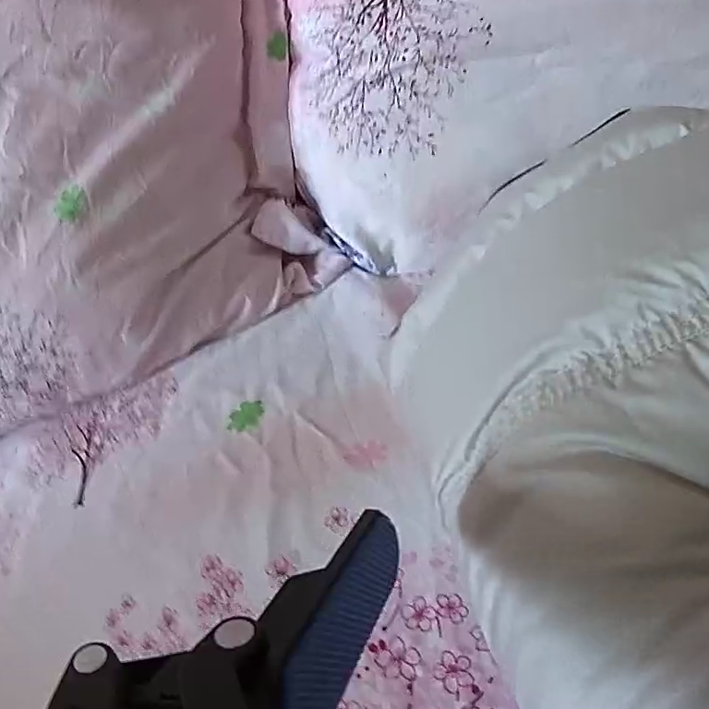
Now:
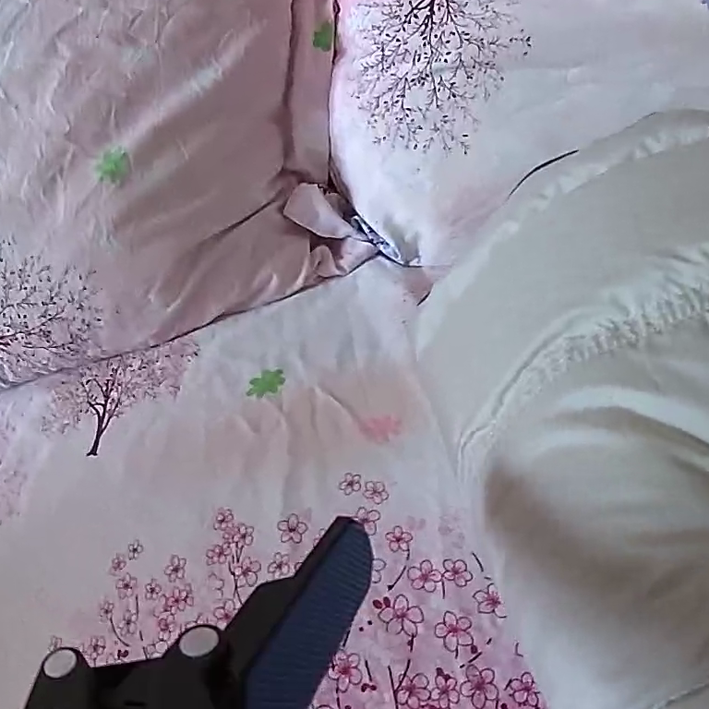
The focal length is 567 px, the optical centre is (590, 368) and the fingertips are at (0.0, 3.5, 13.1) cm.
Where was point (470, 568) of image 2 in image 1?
[465, 603]
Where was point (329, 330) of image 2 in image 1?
[307, 352]
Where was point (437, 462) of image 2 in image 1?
[424, 490]
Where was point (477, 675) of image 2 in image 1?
out of view
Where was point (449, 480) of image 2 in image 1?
[436, 512]
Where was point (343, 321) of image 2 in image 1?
[321, 342]
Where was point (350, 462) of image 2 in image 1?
[335, 496]
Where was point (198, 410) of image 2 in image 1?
[180, 449]
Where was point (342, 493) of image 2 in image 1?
[328, 529]
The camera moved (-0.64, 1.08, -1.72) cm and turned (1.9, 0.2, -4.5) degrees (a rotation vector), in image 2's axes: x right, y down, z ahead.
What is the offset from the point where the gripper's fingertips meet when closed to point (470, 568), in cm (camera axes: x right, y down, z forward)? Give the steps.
In image 1: (465, 603)
Lens distortion: too large to triangulate
Depth by eye ≈ 20.3 cm
Right of the camera ≈ -4.6 cm
Down from the camera ≈ 7.6 cm
Offset = (right, down, depth) - fingertips = (-4.6, 7.6, 20.3) - (0.0, 3.5, 13.1) = (-4.6, 4.1, 7.2) cm
Between the fingers? no
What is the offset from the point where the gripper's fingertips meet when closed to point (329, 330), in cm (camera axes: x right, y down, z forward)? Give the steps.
In image 1: (307, 352)
Lens distortion: too large to triangulate
Depth by eye ≈ 31.4 cm
Right of the camera ≈ -15.7 cm
Down from the camera ≈ -2.3 cm
Offset = (right, down, depth) - fingertips = (-15.7, -2.3, 31.4) - (0.0, 3.5, 13.1) = (-15.7, -5.8, 18.3) cm
Between the fingers? no
